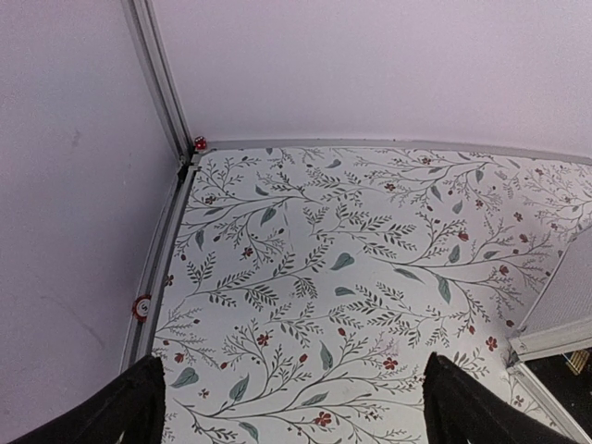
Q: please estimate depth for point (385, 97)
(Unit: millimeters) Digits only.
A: 461
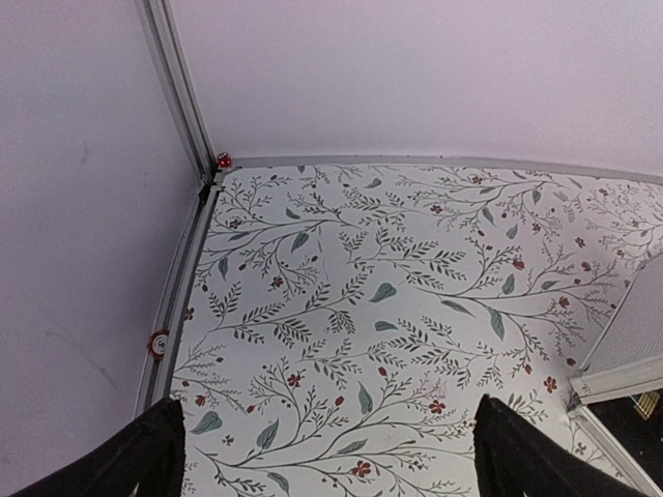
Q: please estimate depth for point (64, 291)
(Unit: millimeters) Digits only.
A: 253
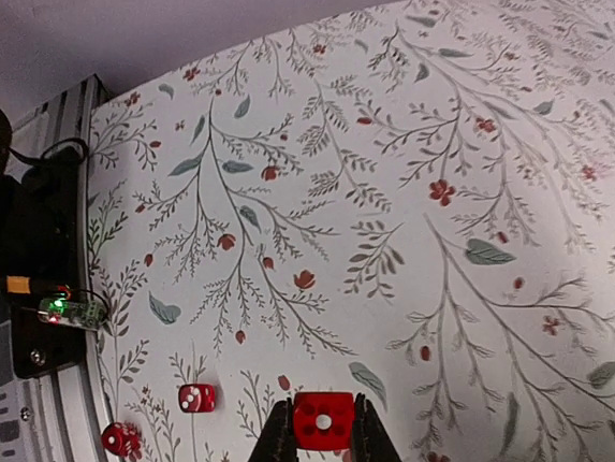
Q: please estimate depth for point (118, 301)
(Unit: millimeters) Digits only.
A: 219
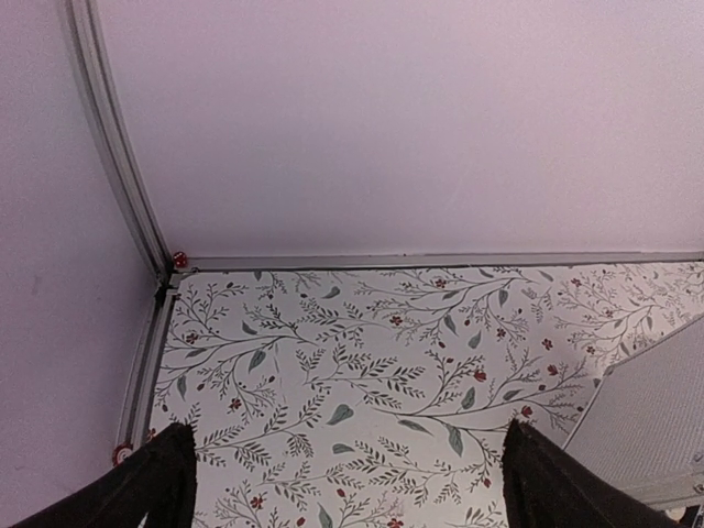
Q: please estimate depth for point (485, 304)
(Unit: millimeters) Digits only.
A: 493
